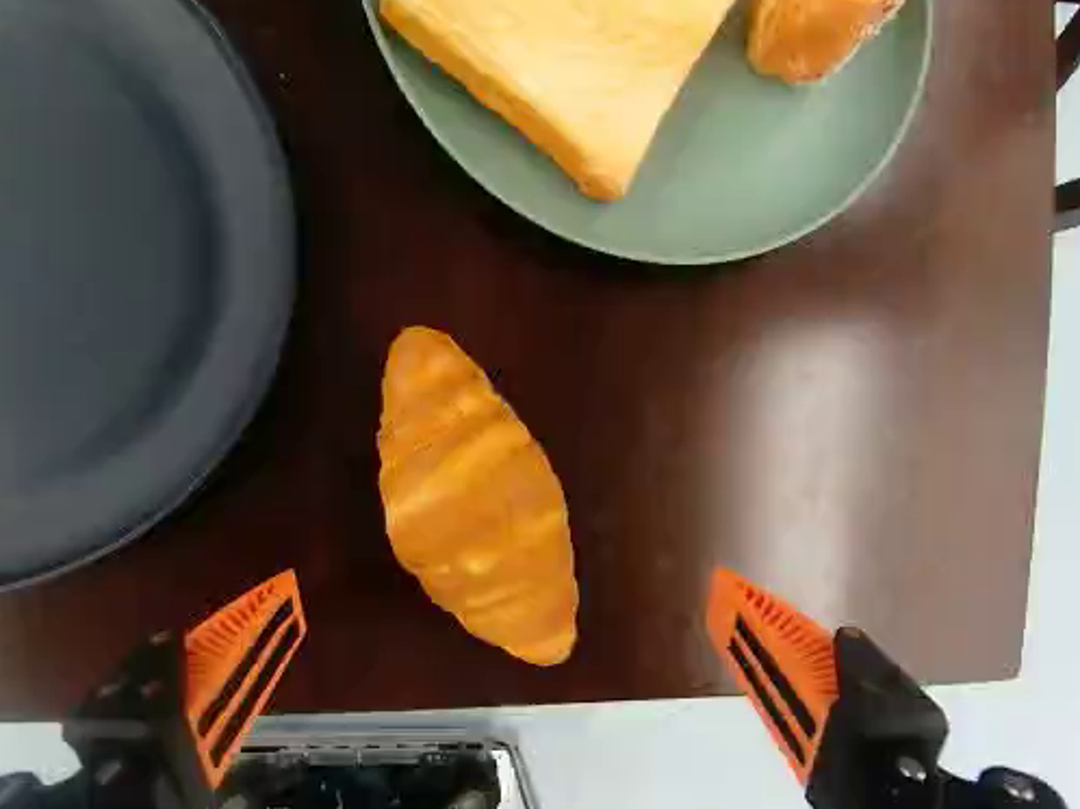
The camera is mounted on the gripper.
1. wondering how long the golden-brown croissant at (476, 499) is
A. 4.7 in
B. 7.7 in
A. 4.7 in
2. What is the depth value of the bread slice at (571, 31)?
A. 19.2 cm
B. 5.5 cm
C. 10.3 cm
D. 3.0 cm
A. 19.2 cm
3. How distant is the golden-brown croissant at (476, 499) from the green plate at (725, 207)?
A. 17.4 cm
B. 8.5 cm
A. 17.4 cm
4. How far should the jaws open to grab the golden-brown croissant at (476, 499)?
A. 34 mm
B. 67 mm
B. 67 mm
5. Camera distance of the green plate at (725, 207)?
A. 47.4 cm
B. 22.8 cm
B. 22.8 cm
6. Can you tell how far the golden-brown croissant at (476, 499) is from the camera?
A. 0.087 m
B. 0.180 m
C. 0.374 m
B. 0.180 m
